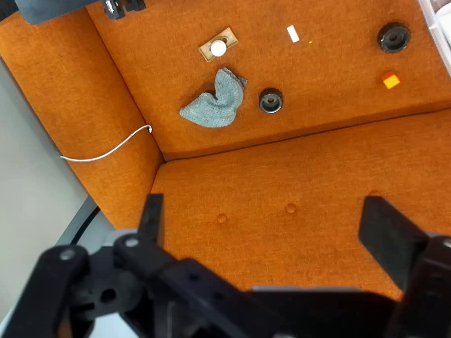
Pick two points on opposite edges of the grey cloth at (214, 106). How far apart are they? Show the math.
Real span ≈ 16.5 cm
Edge pixels: (198, 124), (242, 78)
Apparent span = sqrt((242 - 198)^2 + (124 - 78)^2) = 64 px
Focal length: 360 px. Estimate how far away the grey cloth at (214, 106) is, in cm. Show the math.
Depth = focal length * real span / apparent span = 360 * 16.5 / 64 = 92.8 cm
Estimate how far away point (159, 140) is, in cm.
112.8
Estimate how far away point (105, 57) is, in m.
0.971
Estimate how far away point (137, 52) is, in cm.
95.9
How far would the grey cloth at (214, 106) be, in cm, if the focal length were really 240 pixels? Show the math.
Depth = focal length * real span / apparent span = 240 * 16.5 / 64 = 61.9 cm
